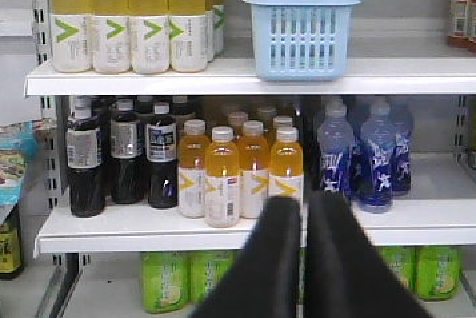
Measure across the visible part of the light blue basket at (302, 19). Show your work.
Real span ≈ 16.6 cm
Endpoints: (251, 19), (351, 19)
Apparent span = 351 - 251 = 100 px
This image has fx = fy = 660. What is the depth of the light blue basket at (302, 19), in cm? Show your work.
Depth = focal length × real span / apparent span = 660 × 16.6 / 100 = 109.6 cm
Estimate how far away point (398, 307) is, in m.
0.080
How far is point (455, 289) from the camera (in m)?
1.459
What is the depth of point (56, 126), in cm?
143.3
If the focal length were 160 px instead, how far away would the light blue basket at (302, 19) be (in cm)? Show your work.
Depth = focal length × real span / apparent span = 160 × 16.6 / 100 = 26.6 cm
